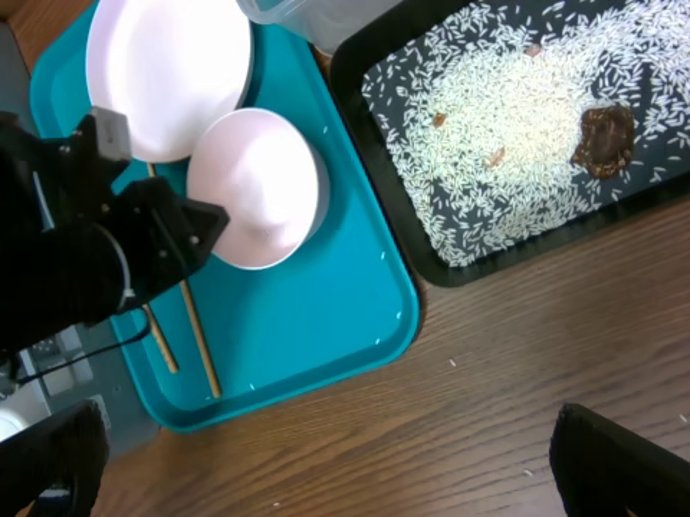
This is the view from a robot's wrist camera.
camera to the surface at [272, 40] distance pls
Give it in m. Answer in JSON. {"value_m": 0.382}
distance from camera to the surface at [121, 151], in m? Answer in JSON. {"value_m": 0.302}
How far is the surface at [419, 256] from where the picture was taken, in m? Answer in JSON. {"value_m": 0.354}
Camera distance of the surface at [230, 315], in m? Answer in JSON. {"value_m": 0.423}
What depth does the camera see the surface at [480, 398] at, in m? Answer in JSON. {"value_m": 0.354}
Camera distance of the surface at [301, 229], in m? Answer in JSON. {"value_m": 0.367}
Where along the depth axis is the surface at [328, 349], counting from the camera, in m? Answer in JSON. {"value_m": 0.392}
